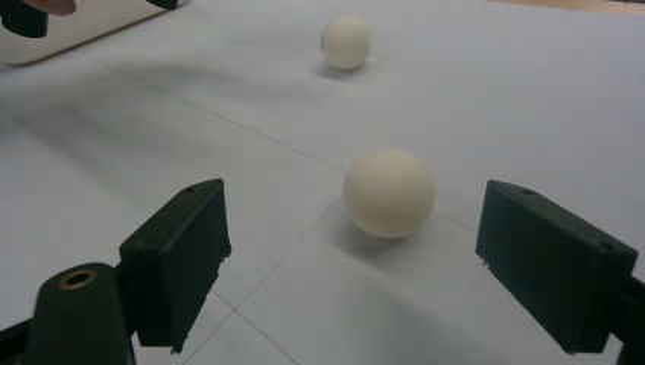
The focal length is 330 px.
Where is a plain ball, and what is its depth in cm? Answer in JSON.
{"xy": [388, 192], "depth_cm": 13.0}
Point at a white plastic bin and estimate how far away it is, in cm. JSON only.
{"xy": [75, 29], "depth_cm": 35.6}
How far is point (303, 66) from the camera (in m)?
0.29
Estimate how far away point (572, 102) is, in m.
0.22
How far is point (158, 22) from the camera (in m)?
0.40
